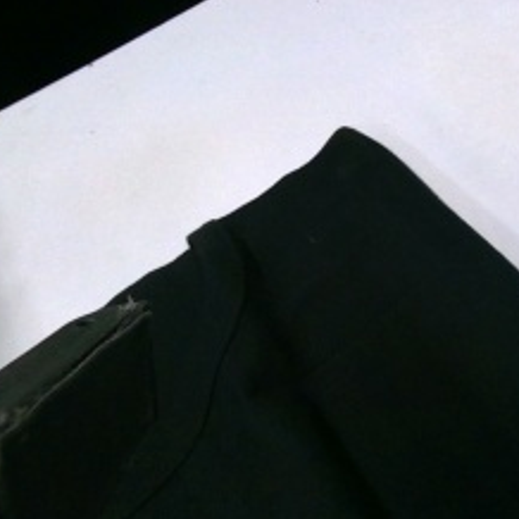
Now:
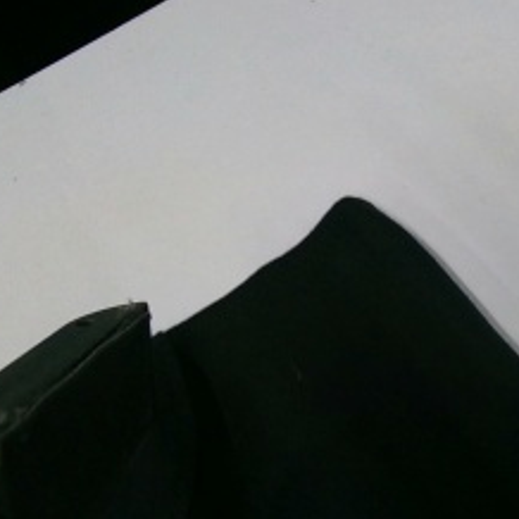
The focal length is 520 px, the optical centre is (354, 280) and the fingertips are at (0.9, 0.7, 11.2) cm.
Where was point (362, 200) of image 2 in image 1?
[356, 130]
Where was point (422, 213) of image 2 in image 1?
[399, 138]
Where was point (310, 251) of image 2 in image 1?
[317, 166]
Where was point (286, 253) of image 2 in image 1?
[299, 168]
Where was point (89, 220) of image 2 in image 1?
[152, 156]
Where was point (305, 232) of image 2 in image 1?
[314, 153]
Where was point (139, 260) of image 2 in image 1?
[193, 180]
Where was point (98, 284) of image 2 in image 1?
[163, 197]
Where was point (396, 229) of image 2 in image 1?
[382, 150]
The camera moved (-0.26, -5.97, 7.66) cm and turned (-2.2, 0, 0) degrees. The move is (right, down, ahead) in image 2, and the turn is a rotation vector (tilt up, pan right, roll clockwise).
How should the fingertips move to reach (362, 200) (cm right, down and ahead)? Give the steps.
In image 1: (356, 130)
Lens distortion: small
Corrected for the turn = (356, 130) rotated by (2.2, 0, 0) degrees = (356, 108)
Shift in y = 108 − 200 = -92 px
Pixels from centre = 108 − 280 = -172 px
Depth = (focal length × move down − pixels from centre × move ahead) / shift = (520 × (-5.97) − (-172) × 7.66) / (-92) = (-3104.4 − (-1317.52)) / (-92) = -1786.88 / (-92) = 19.4 cm
Right of the camera = (x − centre x) × depth / focal length = (362 − 354) × 19.4 / 520 = 0.3 cm
Down from the camera = (y − centre y) × depth / focal length = (200 − 280) × 19.4 / 520 = -3.0 cm
From the fingertips = (right, down, depth) − fingertips = (0.3, -3.0, 19.4) − (0.9, 0.7, 11.2) = (-0.6, -3.7, 8.2) cm
Would the fingertips close on that exact spot? no
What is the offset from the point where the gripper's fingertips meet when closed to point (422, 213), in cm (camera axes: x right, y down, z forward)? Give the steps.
In image 1: (399, 138)
Lens distortion: small
Corrected for the turn = (399, 138) rotated by (2.2, 0, 0) degrees = (400, 116)
Shift in y = 116 − 213 = -97 px
Pixels from centre = 116 − 280 = -164 px
Depth = (focal length × move down − pixels from centre × move ahead) / shift = (520 × (-5.97) − (-164) × 7.66) / (-97) = (-3104.4 − (-1256.24)) / (-97) = -1848.16 / (-97) = 19.1 cm
Right of the camera = (x − centre x) × depth / focal length = (422 − 354) × 19.1 / 520 = 2.5 cm
Down from the camera = (y − centre y) × depth / focal length = (213 − 280) × 19.1 / 520 = -2.5 cm
From the fingertips = (right, down, depth) − fingertips = (2.5, -2.5, 19.1) − (0.9, 0.7, 11.2) = (1.6, -3.2, 7.9) cm
Would the fingertips close on that exact spot? no
